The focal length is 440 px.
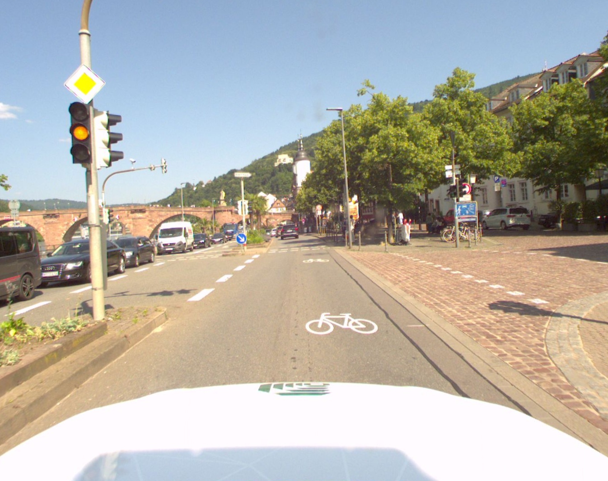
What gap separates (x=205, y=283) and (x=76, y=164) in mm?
6245

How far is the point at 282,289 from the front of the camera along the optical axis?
9966mm

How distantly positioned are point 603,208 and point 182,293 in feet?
79.1

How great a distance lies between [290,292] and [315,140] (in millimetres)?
22713

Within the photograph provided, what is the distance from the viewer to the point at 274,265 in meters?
16.3

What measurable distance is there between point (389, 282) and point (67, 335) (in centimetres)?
691

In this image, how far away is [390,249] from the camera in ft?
67.6

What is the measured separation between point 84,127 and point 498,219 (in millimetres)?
31420

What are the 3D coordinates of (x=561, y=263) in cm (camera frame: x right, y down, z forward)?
(676, 58, 1186)

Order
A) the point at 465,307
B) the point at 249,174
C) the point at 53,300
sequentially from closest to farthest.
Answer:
the point at 465,307 → the point at 53,300 → the point at 249,174

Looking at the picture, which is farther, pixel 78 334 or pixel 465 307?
pixel 465 307

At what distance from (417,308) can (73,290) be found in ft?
37.2

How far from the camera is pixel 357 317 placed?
6.87 metres

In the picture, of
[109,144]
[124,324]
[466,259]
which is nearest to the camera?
[124,324]

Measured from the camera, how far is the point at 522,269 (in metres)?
11.2

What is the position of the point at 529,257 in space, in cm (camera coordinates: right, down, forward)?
(685, 47, 1366)

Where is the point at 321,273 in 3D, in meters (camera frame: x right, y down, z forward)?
(0.51, 0.92, 12.78)

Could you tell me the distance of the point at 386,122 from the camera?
23930mm

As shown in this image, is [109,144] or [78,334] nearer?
[78,334]

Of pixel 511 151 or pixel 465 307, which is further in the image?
pixel 511 151

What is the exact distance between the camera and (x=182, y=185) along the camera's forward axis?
4937cm

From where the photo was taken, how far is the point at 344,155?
73.3ft

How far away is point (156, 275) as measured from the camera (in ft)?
51.4
